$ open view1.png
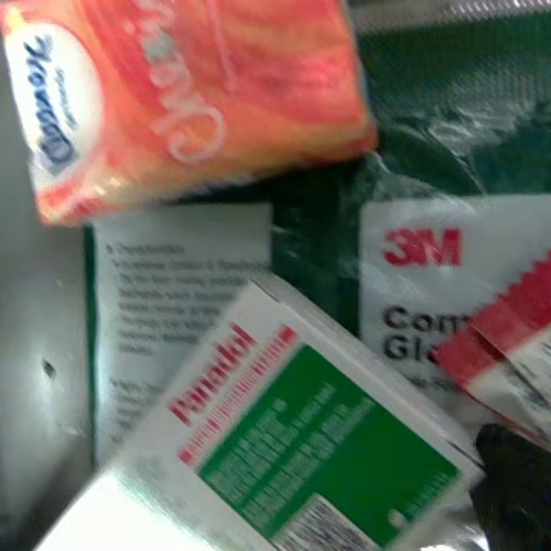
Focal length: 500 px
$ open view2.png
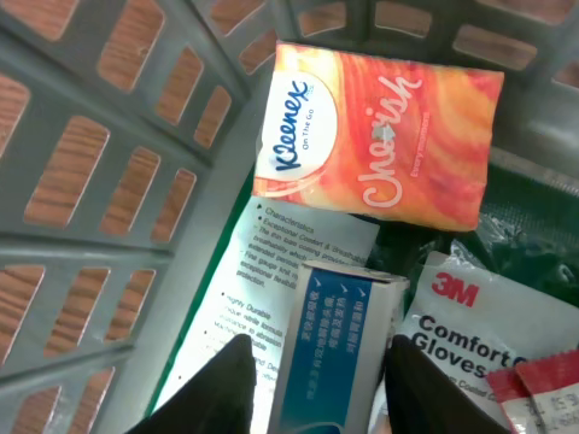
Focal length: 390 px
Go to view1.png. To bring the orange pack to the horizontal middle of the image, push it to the right.
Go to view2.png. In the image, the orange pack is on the right.
